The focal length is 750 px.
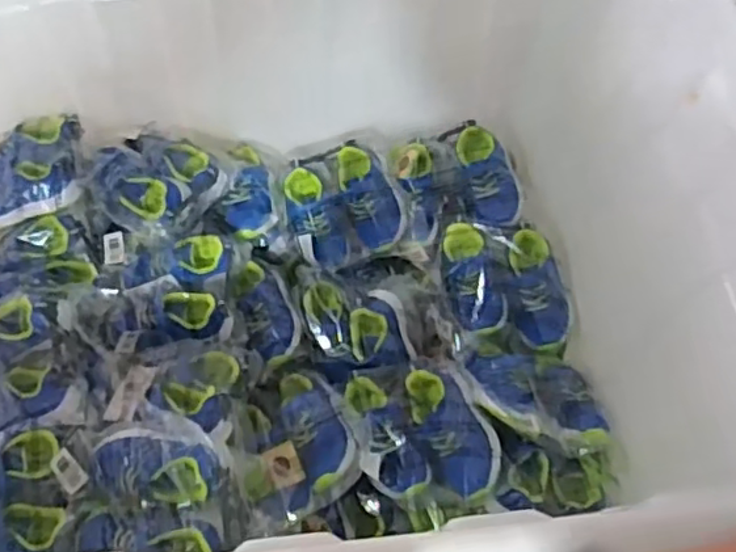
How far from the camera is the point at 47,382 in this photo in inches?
34.63

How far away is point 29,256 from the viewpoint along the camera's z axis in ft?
3.186

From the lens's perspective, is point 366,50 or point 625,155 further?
point 366,50

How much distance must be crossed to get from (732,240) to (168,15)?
0.668 m

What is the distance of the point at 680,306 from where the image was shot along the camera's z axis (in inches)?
32.26

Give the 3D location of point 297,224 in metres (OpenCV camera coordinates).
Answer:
(-0.107, -0.076, 1.088)

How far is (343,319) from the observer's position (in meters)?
1.031

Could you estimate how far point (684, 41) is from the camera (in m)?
0.763

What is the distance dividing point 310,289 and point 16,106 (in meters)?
0.495

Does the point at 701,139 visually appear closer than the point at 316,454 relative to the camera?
Yes

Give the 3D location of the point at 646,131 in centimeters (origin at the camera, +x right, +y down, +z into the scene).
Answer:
(29.0, -15.6, 83.7)

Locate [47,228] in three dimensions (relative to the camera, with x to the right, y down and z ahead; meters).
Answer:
(-0.436, -0.064, 0.973)

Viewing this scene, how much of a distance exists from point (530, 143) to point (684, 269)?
1.155ft

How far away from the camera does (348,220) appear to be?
3.616 feet

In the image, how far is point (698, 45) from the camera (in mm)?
744

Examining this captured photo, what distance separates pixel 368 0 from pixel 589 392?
58.7cm

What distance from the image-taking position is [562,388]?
1.011 m

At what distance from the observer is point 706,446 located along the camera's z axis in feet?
2.687

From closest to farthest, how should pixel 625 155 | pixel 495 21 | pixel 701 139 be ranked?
pixel 701 139 → pixel 625 155 → pixel 495 21

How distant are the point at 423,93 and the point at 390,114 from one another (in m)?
0.070

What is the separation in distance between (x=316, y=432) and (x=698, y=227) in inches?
18.94

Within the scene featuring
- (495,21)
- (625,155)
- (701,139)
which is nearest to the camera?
(701,139)
